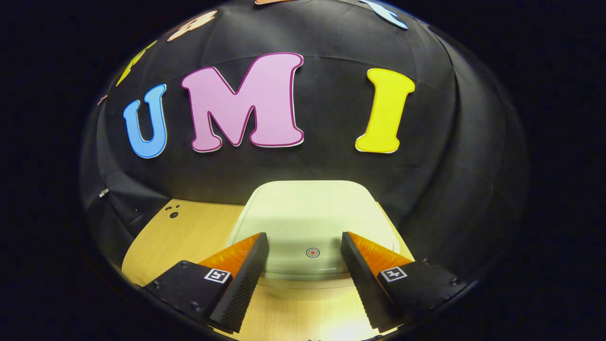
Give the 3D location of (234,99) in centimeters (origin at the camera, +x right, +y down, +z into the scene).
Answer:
(-17.4, -22.1, 31.8)

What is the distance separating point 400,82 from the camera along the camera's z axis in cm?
28.2

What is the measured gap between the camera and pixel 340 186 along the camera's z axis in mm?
263

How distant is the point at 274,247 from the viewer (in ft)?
0.46

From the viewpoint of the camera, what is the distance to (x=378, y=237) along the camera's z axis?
0.14 meters

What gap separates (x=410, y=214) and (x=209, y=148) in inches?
35.29

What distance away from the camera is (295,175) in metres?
0.49

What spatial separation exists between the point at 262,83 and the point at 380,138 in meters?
0.37

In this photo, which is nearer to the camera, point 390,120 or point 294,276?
point 294,276

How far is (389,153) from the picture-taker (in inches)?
17.23

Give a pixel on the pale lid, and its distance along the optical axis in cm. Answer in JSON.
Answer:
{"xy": [307, 213], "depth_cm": 19.3}

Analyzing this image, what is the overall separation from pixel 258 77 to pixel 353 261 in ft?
1.39

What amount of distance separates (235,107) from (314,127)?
0.714 feet

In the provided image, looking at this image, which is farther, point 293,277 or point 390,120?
point 390,120

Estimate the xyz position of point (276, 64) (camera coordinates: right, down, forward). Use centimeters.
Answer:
(-6.3, -30.6, 27.0)

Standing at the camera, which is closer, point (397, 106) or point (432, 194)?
point (397, 106)

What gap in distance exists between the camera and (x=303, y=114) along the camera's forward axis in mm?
361

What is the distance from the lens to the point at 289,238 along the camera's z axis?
152 millimetres
